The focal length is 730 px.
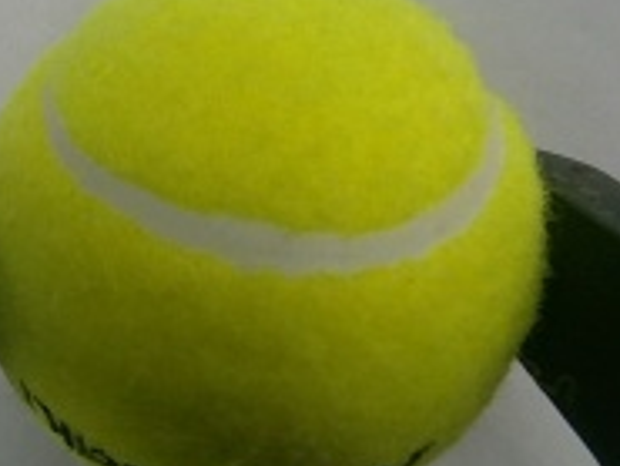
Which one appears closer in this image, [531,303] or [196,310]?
[196,310]

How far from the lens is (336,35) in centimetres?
7.7

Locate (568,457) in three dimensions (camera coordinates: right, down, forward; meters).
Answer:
(0.047, 0.042, 0.147)

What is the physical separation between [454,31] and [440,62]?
2.31 inches

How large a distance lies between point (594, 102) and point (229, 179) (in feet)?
0.315

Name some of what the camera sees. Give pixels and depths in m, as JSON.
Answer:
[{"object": "tennis ball", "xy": [259, 239], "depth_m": 0.067}]

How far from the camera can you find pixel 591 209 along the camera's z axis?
90 mm

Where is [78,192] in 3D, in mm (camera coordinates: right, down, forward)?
(-23, -4, 70)

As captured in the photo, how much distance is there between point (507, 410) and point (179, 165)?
9.8 centimetres

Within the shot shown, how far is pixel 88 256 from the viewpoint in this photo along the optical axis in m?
0.069

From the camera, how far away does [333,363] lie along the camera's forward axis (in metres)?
0.068

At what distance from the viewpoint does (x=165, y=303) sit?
0.219ft

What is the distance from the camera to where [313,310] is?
0.068 m

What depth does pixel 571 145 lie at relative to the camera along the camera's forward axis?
0.465 ft

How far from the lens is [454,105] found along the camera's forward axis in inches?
3.14

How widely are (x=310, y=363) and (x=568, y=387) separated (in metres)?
0.042
